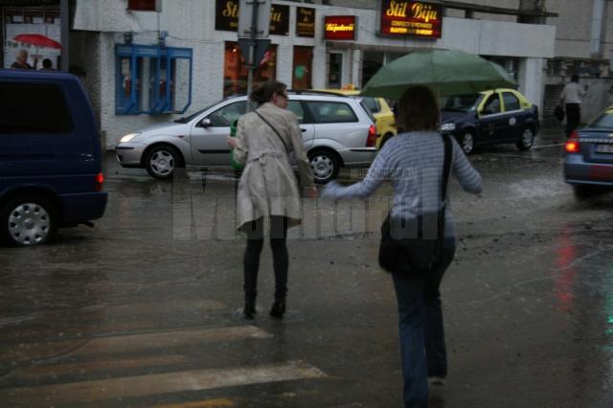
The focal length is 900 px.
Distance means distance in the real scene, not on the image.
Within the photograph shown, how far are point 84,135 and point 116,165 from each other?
29.3 feet

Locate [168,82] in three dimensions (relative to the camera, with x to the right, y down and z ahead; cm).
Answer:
(-333, -292, 2161)

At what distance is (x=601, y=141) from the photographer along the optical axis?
13.7 metres

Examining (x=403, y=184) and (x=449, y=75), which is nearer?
(x=403, y=184)

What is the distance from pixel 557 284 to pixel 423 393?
4.06m

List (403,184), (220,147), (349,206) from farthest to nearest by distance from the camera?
1. (220,147)
2. (349,206)
3. (403,184)

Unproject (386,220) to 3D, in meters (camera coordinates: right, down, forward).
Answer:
(0.46, 0.10, 5.13)

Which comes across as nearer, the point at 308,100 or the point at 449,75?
the point at 449,75

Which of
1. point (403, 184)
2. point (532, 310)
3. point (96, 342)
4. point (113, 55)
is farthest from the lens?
point (113, 55)

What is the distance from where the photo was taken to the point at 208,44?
22.7 metres

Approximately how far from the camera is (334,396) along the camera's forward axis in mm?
5359

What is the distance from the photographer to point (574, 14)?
3944 cm

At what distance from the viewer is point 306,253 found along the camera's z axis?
1002 cm

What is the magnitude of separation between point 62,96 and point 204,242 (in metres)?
2.32

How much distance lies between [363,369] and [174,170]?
10601 millimetres

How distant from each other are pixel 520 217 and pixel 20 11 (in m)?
12.8

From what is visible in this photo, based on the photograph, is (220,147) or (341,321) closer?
(341,321)

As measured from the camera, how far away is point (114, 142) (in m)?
21.0

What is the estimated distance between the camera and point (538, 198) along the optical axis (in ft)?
49.4

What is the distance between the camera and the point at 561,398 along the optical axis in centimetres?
545

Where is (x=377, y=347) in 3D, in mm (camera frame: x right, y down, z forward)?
(510, 1024, 6414)

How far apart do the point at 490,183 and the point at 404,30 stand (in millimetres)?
11487

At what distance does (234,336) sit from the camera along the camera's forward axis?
6.54 m
